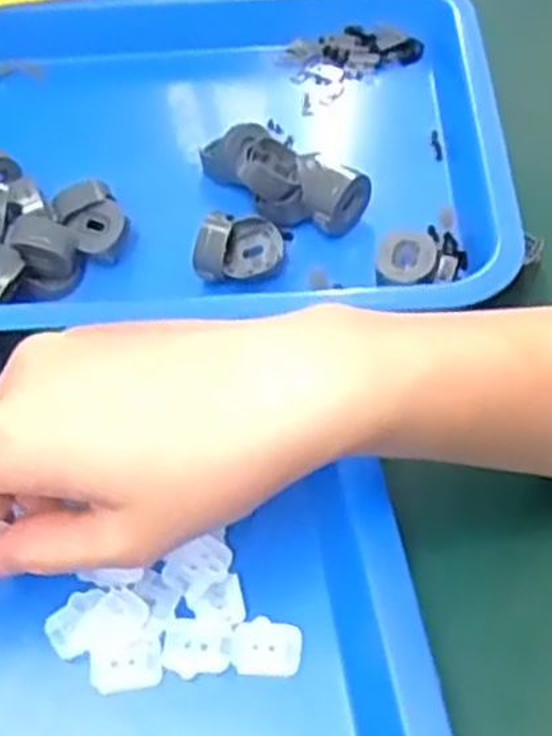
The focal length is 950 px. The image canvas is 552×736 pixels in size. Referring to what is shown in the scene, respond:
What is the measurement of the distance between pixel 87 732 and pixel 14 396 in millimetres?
113

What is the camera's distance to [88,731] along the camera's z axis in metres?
0.30

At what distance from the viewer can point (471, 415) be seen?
0.27 metres

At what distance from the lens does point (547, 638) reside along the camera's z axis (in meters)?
0.31

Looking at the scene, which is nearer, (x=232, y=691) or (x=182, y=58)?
(x=232, y=691)

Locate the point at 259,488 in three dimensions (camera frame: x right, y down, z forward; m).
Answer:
(-0.004, 0.032, 0.254)

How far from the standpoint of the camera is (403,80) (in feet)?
1.57

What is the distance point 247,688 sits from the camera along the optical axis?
0.976 ft

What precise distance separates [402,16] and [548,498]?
28.0 centimetres

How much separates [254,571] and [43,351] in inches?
4.14

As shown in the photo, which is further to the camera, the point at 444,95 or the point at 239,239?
the point at 444,95

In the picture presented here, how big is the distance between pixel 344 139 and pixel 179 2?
12.8 cm

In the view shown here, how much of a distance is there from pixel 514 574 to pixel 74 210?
0.23 meters

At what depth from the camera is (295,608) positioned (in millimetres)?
307

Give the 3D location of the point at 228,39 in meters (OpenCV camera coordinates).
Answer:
(-0.025, -0.174, 0.500)

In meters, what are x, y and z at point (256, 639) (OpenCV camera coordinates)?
(-0.006, 0.086, 0.304)

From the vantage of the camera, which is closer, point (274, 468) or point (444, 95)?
point (274, 468)

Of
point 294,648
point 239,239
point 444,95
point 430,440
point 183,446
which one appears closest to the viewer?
point 183,446

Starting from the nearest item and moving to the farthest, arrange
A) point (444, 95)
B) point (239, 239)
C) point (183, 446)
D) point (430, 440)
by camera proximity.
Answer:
point (183, 446) → point (430, 440) → point (239, 239) → point (444, 95)

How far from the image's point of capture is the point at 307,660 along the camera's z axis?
0.982 feet

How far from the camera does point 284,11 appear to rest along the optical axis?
19.42 inches

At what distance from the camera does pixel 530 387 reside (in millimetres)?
275

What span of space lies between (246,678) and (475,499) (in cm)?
9.8
